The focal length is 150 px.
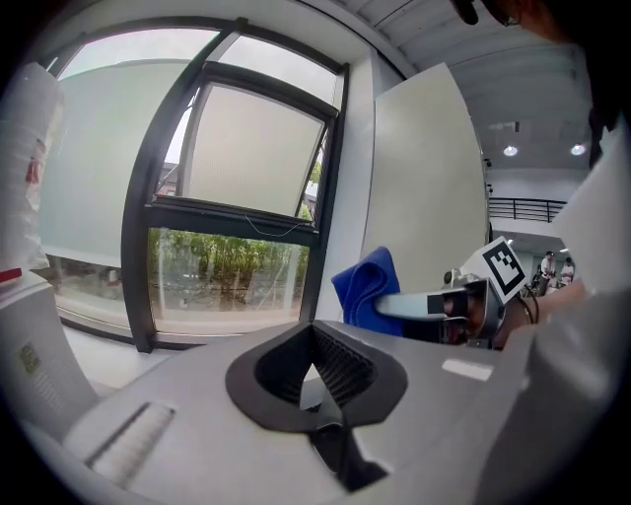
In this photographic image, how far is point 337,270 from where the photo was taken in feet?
2.362

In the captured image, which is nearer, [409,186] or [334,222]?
[409,186]

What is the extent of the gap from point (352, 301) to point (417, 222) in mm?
405

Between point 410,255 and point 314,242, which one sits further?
point 314,242

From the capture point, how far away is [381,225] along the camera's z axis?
1.742 ft

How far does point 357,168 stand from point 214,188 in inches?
30.98

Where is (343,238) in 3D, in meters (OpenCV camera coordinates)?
(0.151, -0.059, 0.707)

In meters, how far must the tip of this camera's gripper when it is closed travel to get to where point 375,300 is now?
0.078

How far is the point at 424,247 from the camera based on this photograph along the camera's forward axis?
0.382 metres

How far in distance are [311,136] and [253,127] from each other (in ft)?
1.241

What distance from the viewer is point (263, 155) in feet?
2.591

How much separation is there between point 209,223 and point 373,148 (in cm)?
80.1

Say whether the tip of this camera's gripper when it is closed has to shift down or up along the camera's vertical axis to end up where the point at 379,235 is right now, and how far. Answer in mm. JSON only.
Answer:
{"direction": "up", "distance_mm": 111}

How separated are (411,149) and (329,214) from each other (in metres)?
0.496

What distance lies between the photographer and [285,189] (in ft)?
3.013

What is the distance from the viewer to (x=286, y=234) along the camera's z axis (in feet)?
2.413

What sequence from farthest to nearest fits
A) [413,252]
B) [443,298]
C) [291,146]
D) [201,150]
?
[291,146] > [201,150] > [413,252] > [443,298]

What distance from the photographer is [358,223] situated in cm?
63.0

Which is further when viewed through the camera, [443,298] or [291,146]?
[291,146]

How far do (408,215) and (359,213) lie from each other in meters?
0.230

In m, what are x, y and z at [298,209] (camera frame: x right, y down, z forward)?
(-0.097, -0.285, 1.013)

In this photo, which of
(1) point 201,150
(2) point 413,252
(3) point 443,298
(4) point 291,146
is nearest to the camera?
(3) point 443,298

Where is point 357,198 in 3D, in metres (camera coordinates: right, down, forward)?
(0.208, -0.238, 0.648)

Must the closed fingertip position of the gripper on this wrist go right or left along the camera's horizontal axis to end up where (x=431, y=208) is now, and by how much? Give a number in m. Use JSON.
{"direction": "right", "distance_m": 0.349}

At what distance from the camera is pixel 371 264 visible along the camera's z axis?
5.60 inches

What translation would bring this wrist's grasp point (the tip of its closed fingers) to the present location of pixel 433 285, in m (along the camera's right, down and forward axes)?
(0.333, 0.046, 0.235)

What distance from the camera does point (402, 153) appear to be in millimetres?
451
